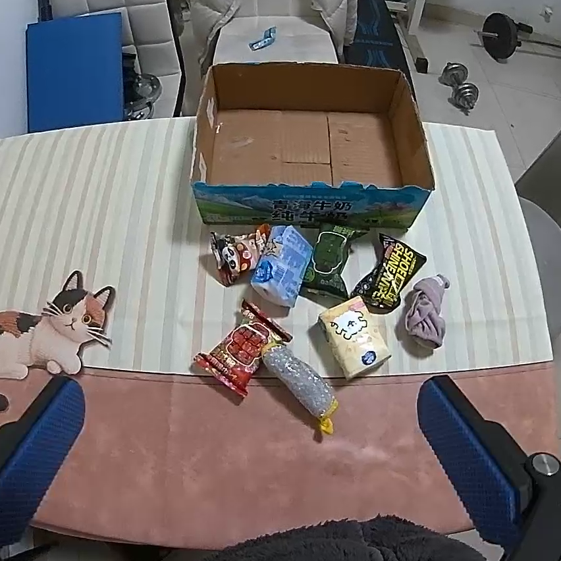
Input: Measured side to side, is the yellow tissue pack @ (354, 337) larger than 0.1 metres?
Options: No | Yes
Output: No
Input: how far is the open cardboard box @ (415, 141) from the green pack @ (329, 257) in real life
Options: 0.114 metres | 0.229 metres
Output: 0.229 metres
